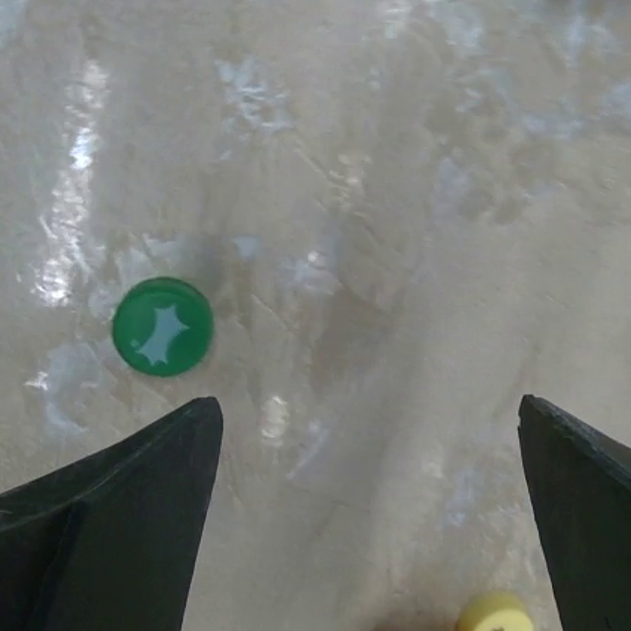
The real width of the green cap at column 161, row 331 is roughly 30 millimetres.
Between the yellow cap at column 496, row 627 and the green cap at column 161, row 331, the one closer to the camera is the green cap.
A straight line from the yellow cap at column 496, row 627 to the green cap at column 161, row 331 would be 177 millimetres long.
